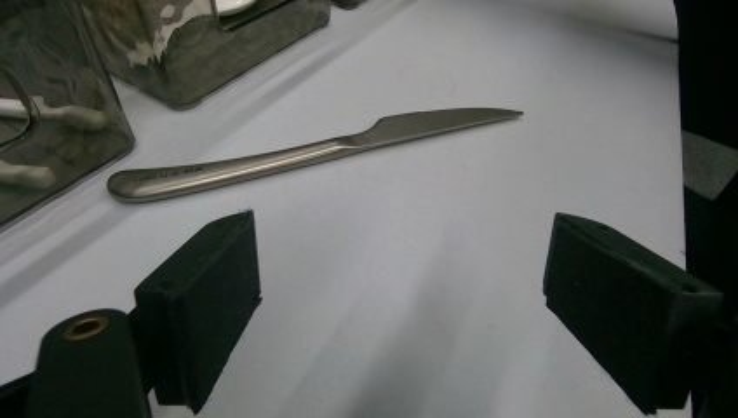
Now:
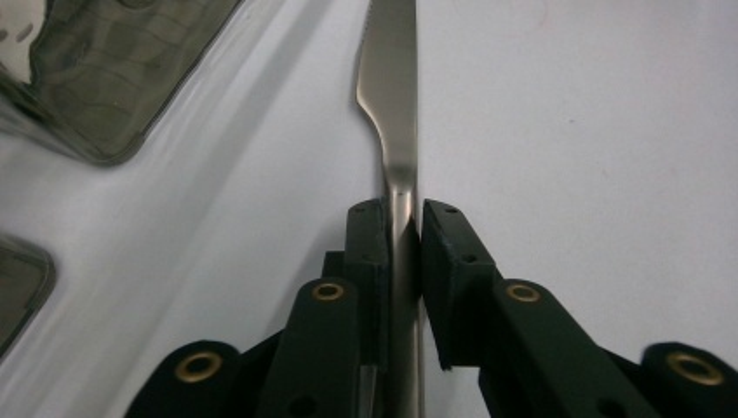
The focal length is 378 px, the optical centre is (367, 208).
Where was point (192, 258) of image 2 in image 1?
[208, 156]
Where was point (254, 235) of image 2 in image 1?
[247, 154]
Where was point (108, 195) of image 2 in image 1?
[172, 122]
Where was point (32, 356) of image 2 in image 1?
[107, 179]
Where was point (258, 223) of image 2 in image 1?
[250, 149]
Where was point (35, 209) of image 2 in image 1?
[131, 120]
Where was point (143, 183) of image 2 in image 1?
[193, 121]
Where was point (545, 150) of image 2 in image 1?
[430, 150]
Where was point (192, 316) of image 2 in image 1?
[199, 180]
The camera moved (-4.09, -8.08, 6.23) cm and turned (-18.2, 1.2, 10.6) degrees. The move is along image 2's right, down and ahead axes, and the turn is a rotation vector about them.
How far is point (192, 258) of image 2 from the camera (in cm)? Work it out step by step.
In image 1: (208, 156)
Lens distortion: small
With the camera's turn undone = (208, 156) rotated by (18.2, -1.2, -10.6) degrees = (165, 59)
Disparity in y = 59 − 258 = -199 px
Pixels from centre = 59 − 208 = -149 px
Depth = (focal length × move down − pixels from centre × move ahead) ÷ disparity = (378 × (-8.08) − (-149) × 6.23) ÷ (-199) = (-3054.24 − (-928.27)) ÷ (-199) = -2125.97 ÷ (-199) = 10.7 cm
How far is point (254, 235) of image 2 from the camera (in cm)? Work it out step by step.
In image 1: (247, 154)
Lens distortion: small
With the camera's turn undone = (247, 154) rotated by (18.2, -1.2, -10.6) degrees = (206, 48)
Disparity in y = 48 − 235 = -187 px
Pixels from centre = 48 − 208 = -160 px
Depth = (focal length × move down − pixels from centre × move ahead) ÷ disparity = (378 × (-8.08) − (-160) × 6.23) ÷ (-187) = (-3054.24 − (-996.8)) ÷ (-187) = -2057.44 ÷ (-187) = 11.0 cm
